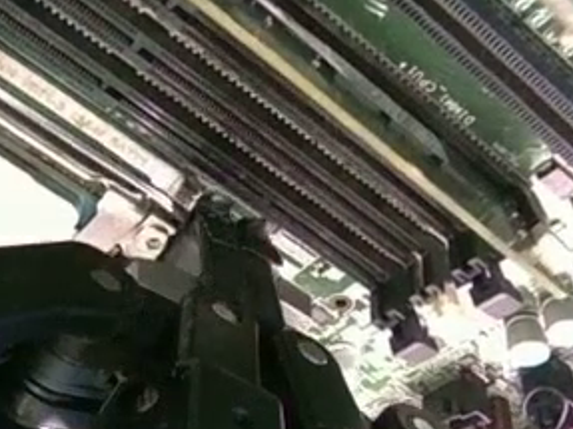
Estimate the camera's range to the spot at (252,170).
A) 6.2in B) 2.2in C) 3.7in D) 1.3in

A

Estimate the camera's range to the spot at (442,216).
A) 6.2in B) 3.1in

A

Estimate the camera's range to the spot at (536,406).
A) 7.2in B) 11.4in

A

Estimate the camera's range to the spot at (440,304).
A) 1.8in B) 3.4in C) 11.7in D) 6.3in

D

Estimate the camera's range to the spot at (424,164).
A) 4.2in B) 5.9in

B

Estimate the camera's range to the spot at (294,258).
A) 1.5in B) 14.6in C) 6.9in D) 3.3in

C

